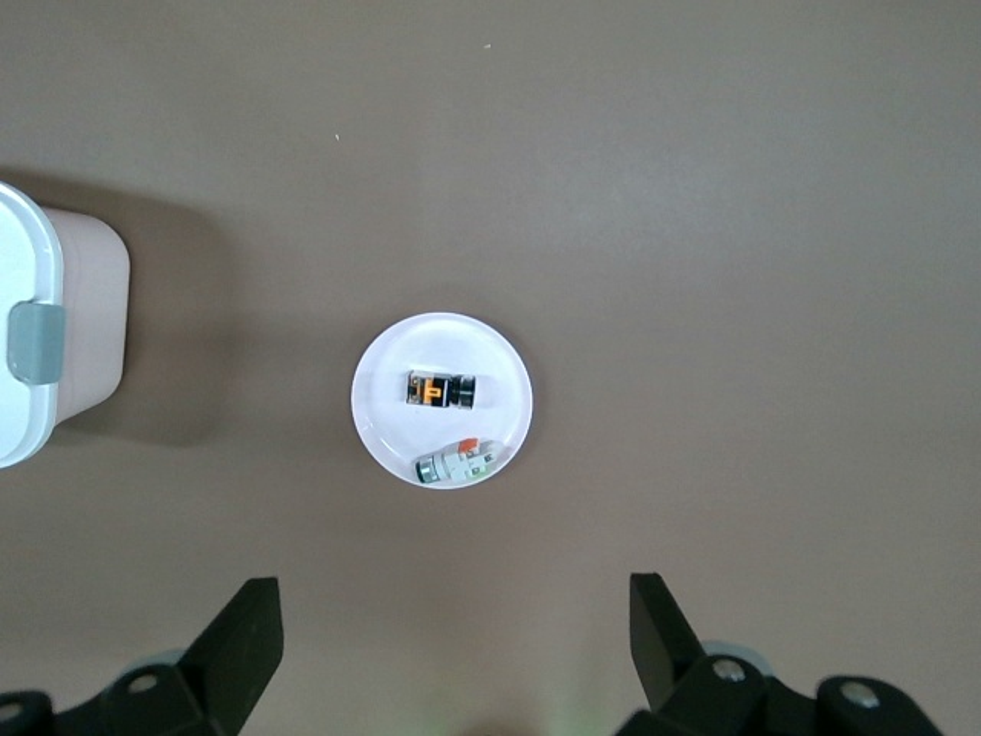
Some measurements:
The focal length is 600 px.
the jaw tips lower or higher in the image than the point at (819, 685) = higher
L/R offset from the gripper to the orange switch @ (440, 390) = 4 cm to the left
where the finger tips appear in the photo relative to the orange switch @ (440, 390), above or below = below
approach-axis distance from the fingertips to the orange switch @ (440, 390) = 43 cm
